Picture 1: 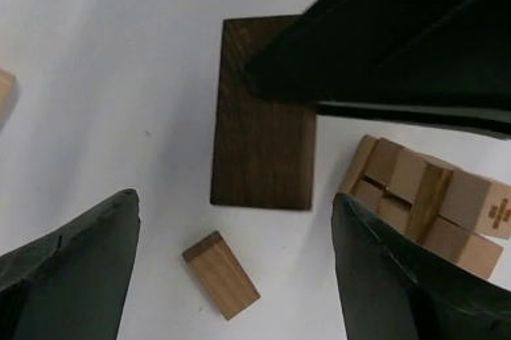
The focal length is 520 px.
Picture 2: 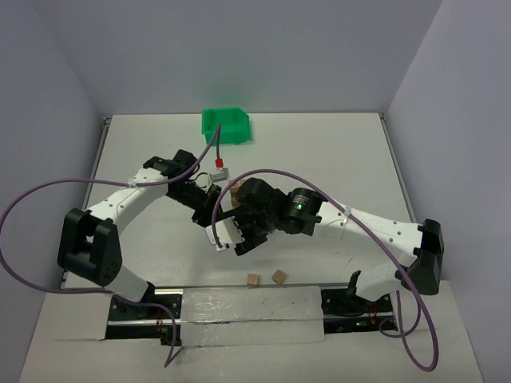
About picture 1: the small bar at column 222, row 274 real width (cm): 3
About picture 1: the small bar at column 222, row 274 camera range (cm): 36
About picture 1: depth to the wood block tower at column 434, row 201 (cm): 31
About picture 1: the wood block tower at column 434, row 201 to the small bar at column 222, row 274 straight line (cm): 15
